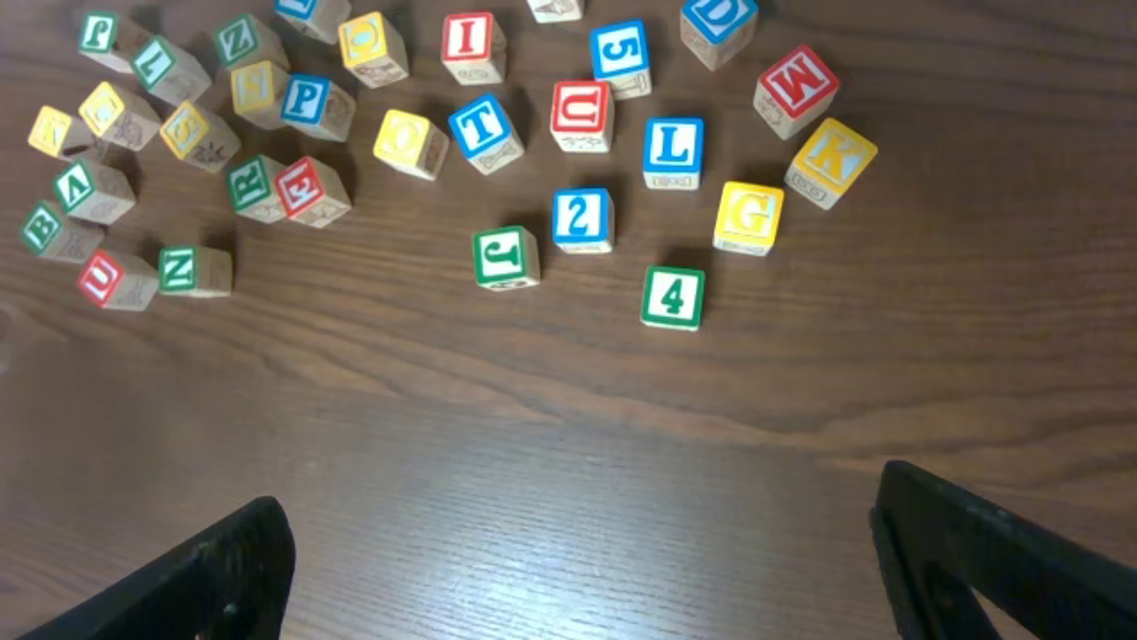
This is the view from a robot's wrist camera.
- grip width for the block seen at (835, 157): 3.1 cm
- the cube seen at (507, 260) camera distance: 32.2 cm
